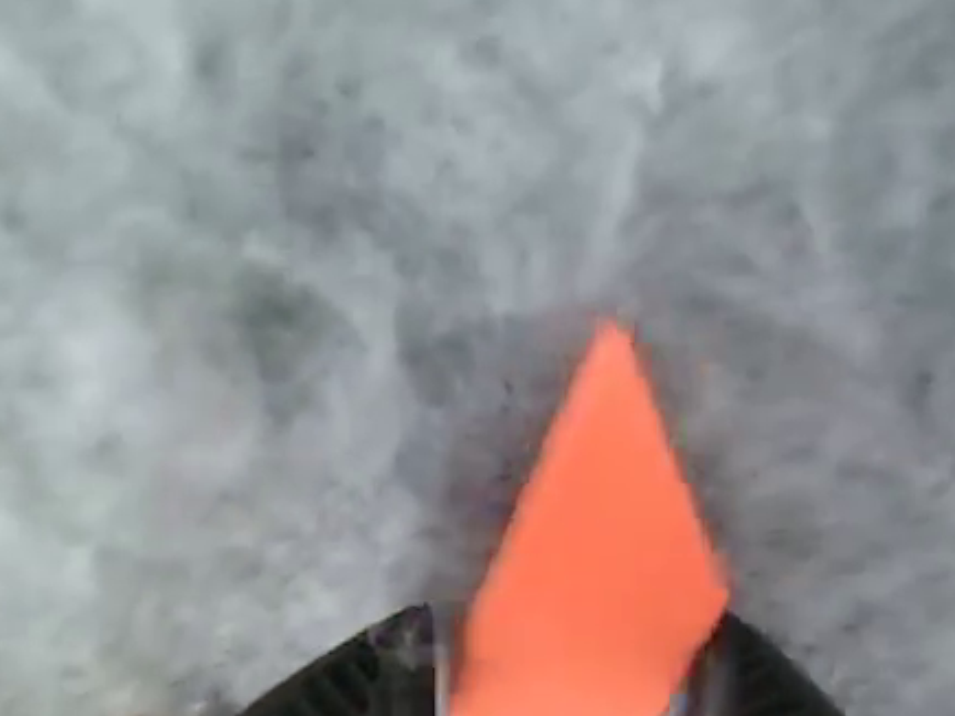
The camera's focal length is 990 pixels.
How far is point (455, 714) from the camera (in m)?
0.11
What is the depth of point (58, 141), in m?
0.10
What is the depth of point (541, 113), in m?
0.10
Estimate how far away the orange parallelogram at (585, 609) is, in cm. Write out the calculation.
True size ~ 2.4 cm
Endpoints: (493, 566), (690, 658)
Apparent size = sqrt((690 - 493)**2 + (658 - 566)**2) = 217 px
Depth = focal length * true size / apparent size = 990 * 2.4 / 217 = 10.9 cm
